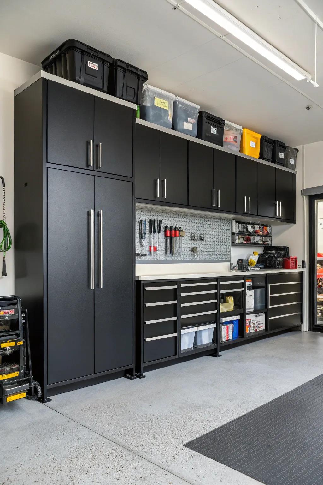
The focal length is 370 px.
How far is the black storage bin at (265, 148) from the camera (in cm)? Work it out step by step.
Opposite edges: (267, 136), (265, 160)
Physical size ≈ 34.8 cm
Size in the image = √((267 − 265)² + (160 − 136)²) = 24 px
Depth = focal length × physical size / size in the image = 370 × 34.8 / 24 = 536.5 cm
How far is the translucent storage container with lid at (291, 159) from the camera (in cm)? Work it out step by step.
Opposite edges: (292, 147), (289, 168)
Physical size ≈ 33.8 cm
Size in the image = √((292 − 289)² + (168 − 147)²) = 21 px
Depth = focal length × physical size / size in the image = 370 × 33.8 / 21 = 595.5 cm
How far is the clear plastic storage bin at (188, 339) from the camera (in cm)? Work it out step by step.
Opposite edges: (188, 328), (188, 350)
Physical size ≈ 23.0 cm
Size in the image = 350 − 328 = 22 px
Depth = focal length × physical size / size in the image = 370 × 23.0 / 22 = 386.8 cm
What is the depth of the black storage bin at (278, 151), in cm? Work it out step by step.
Opposite edges: (279, 140), (277, 164)
Physical size ≈ 35.4 cm
Size in the image = √((279 − 277)² + (164 − 140)²) = 24 px
Depth = focal length × physical size / size in the image = 370 × 35.4 / 24 = 545.8 cm
